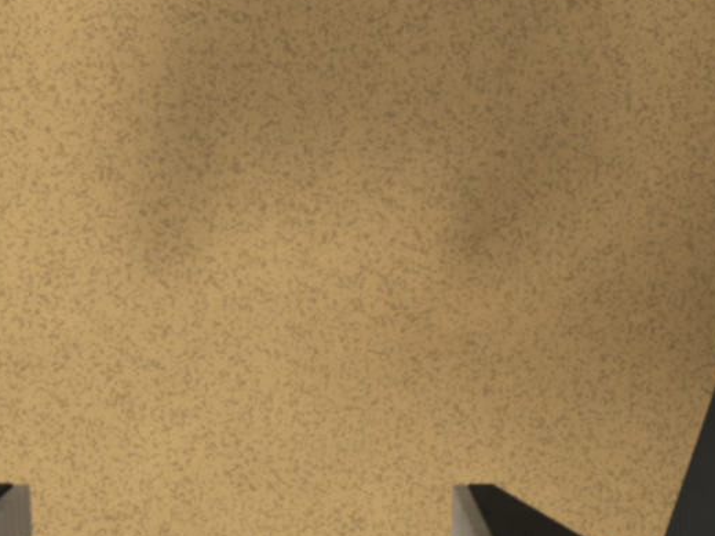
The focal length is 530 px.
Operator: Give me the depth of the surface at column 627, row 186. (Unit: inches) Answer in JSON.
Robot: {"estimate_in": 5.6}
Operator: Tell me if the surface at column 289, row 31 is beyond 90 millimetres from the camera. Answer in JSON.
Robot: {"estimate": true}
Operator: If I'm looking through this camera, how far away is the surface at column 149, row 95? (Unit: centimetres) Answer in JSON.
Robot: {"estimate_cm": 13.4}
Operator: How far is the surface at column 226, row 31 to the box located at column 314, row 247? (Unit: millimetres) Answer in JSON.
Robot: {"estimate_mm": 59}
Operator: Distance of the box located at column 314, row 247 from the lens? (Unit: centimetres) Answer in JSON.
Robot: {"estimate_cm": 14.0}
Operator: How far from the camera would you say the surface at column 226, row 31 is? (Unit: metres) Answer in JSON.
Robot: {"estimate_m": 0.134}
